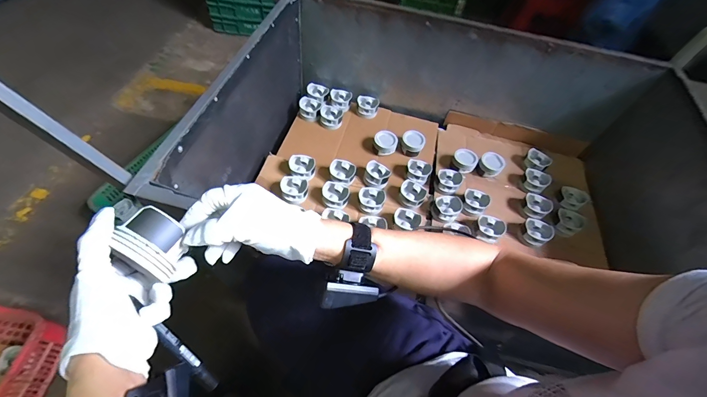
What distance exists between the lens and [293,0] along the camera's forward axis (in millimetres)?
854

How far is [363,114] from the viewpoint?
1.10 m

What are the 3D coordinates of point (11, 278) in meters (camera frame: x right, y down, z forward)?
(-1.098, 0.256, 0.994)

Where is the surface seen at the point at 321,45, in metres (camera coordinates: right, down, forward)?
(-0.104, -0.497, 1.016)

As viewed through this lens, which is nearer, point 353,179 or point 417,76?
point 353,179

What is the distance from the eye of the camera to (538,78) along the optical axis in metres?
0.99

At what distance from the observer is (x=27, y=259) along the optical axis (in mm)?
1033

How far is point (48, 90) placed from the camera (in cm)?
179.9

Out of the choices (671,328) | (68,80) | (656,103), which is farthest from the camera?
(68,80)

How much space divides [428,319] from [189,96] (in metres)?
1.54

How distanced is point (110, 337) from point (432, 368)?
0.36m

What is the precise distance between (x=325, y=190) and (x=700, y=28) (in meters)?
1.86

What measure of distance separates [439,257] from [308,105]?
0.85 meters

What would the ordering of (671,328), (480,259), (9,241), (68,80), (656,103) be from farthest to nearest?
(68,80) → (9,241) → (656,103) → (480,259) → (671,328)

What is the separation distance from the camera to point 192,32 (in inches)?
67.58

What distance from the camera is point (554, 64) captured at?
929mm

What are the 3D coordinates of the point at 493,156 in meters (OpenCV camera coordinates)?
(0.445, -0.134, 1.010)

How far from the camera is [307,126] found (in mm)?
1058

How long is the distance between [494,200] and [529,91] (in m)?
0.39

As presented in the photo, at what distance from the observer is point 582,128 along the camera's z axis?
1059 millimetres

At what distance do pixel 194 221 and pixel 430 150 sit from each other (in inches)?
38.79

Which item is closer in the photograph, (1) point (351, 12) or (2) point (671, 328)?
(2) point (671, 328)

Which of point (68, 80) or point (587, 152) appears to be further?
point (68, 80)
